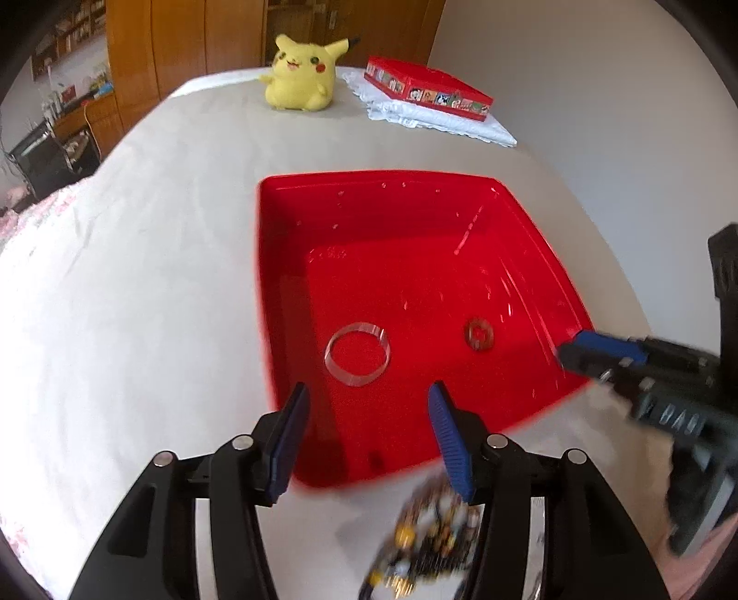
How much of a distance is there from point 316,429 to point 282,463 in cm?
12.0

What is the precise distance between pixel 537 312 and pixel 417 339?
13.7cm

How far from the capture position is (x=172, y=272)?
22.0cm

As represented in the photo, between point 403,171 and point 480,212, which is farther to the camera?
point 480,212

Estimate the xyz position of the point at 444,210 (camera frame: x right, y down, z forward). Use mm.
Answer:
(84, -116, 292)

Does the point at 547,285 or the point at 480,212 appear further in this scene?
the point at 480,212

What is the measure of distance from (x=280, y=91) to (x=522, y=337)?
1.751ft

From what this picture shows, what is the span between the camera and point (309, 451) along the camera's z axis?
17.6 centimetres

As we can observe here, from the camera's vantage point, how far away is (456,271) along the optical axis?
10.89 inches

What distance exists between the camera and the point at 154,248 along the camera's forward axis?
0.228 meters

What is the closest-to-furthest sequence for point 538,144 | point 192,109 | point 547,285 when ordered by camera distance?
point 547,285 < point 192,109 < point 538,144

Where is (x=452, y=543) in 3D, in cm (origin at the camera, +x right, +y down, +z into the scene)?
(5.9, 16.2, 14.5)

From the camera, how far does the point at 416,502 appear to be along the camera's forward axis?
6.58 inches

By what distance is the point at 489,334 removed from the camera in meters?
0.244

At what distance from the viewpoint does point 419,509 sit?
0.164m

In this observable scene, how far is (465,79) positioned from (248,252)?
6.725 feet

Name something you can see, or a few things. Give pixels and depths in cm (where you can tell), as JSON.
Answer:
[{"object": "silver bangle", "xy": [357, 354]}, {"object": "smaller brown ring", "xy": [479, 335]}, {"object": "red plastic tray", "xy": [517, 240], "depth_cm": 26.2}]

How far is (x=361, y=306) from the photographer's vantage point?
0.781ft
